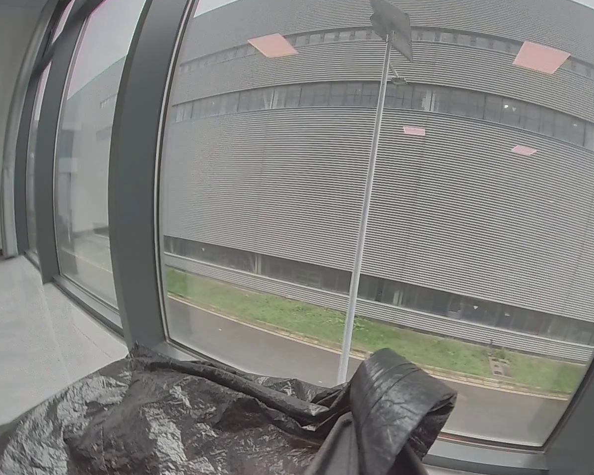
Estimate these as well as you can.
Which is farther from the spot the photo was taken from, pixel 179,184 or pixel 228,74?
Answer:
That would be pixel 179,184.
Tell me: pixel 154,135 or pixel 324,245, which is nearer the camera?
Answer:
Pixel 324,245 sits closer.
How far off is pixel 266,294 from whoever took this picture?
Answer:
Close to 71.7 cm.
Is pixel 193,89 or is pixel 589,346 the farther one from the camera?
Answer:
pixel 193,89
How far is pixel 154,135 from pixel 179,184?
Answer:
I'd say 21.2 cm.
